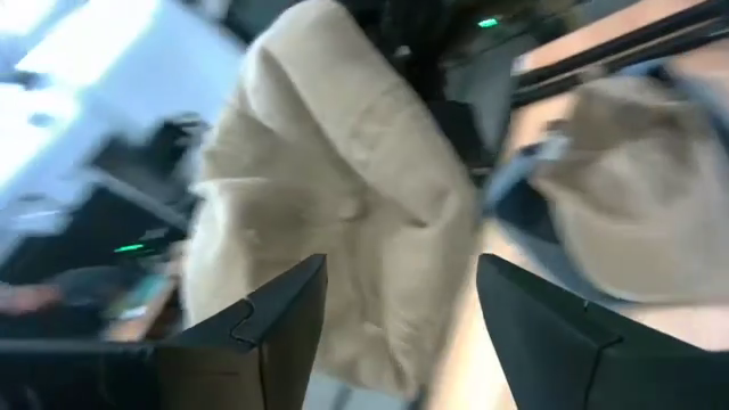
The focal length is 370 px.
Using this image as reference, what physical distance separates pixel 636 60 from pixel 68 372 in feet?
2.465

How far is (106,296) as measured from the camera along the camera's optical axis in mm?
2653

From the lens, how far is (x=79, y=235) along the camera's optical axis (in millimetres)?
2780

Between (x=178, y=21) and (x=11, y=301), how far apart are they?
2.998 m

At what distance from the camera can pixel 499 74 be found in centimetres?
245.7

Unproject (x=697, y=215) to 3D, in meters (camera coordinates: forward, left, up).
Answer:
(0.364, -0.329, -0.007)

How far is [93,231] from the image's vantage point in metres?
2.828

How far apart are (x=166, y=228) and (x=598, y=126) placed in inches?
128.97

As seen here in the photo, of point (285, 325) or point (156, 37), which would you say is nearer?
point (285, 325)

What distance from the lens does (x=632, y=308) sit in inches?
15.81

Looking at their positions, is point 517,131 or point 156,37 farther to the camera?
point 156,37

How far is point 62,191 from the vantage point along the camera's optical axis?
9.669 ft

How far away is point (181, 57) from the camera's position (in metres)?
3.863

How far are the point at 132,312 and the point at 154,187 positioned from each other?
3.225 ft

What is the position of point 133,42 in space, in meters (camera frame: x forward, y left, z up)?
(3.532, 2.265, 1.607)

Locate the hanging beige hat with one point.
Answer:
(341, 195)

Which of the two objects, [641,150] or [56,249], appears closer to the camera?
[641,150]

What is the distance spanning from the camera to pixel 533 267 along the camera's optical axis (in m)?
0.519
